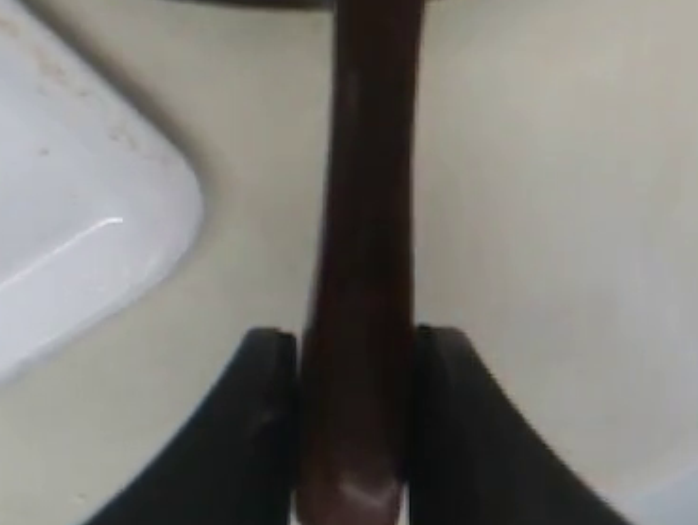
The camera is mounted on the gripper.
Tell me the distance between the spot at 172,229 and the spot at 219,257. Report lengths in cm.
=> Approximately 3.2 centimetres
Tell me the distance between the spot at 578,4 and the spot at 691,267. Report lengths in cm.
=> Approximately 16.6 centimetres
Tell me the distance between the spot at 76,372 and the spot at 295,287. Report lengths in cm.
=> Approximately 5.9 centimetres
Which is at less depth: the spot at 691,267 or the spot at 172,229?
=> The spot at 172,229
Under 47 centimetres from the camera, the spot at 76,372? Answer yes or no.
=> Yes
